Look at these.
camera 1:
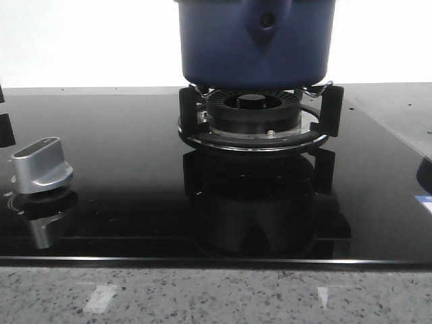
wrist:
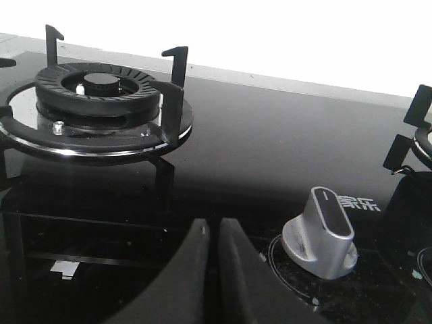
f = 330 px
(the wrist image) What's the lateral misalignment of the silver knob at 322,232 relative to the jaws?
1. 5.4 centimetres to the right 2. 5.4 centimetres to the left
1
